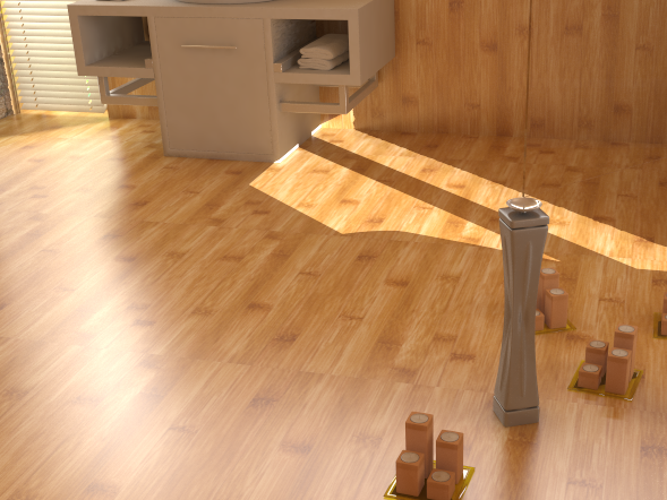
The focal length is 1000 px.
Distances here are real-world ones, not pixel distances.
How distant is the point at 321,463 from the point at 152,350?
2.17ft

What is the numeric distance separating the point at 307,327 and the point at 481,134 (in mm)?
1786

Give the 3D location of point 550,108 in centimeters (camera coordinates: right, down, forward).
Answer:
(70, -45, 323)

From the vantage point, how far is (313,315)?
2599mm

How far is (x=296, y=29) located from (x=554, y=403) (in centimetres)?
218

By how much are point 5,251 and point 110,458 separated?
128 cm

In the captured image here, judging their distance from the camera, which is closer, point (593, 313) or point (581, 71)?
point (593, 313)

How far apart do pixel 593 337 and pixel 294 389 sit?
745 millimetres

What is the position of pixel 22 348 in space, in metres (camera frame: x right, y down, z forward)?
(-0.77, 0.25, 2.50)

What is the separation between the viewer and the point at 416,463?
1.84 meters

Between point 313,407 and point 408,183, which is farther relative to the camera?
point 408,183

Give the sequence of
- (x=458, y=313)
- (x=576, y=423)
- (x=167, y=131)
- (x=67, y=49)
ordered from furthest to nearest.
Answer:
(x=67, y=49), (x=167, y=131), (x=458, y=313), (x=576, y=423)

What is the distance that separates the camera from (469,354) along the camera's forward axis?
2363 millimetres

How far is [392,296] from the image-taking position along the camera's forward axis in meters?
2.68

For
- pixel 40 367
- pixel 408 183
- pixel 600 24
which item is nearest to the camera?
pixel 40 367

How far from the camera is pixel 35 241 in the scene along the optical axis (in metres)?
3.17

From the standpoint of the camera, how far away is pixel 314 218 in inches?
128

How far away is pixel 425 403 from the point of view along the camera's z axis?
85.4 inches

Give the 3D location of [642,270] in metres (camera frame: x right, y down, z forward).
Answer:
(0.86, 0.06, 2.77)

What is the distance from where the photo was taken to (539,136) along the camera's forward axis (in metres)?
3.24

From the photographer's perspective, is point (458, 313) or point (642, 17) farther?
point (642, 17)

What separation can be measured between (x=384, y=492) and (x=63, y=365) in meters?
0.93

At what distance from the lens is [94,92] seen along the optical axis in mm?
4515
